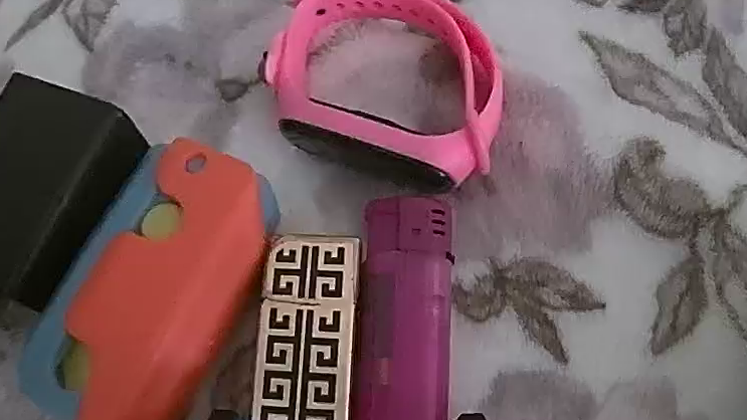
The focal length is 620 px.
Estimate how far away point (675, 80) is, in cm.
16.1
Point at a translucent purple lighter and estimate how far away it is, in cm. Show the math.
Position in the image: (404, 335)
Opposite edges: (356, 378), (449, 382)
Size in pixels = √((449 - 356)² + (382 - 378)²) = 93 px
True size ≈ 1.9 cm
Distance = focal length × true size / size in pixels = 620 × 1.9 / 93 = 12.7 cm
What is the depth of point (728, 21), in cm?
16.6
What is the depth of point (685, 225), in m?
0.14
